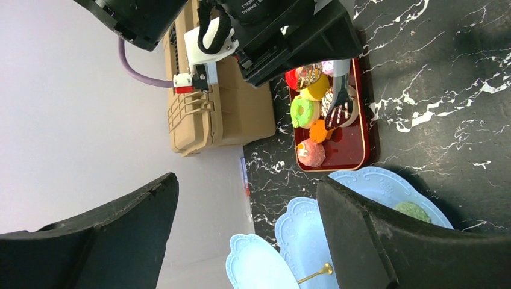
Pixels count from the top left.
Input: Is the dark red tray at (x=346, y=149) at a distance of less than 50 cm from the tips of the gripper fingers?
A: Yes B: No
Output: A
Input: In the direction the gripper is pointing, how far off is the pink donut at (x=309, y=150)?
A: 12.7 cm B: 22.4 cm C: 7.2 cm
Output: B
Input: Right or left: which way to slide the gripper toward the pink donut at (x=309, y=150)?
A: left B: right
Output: B
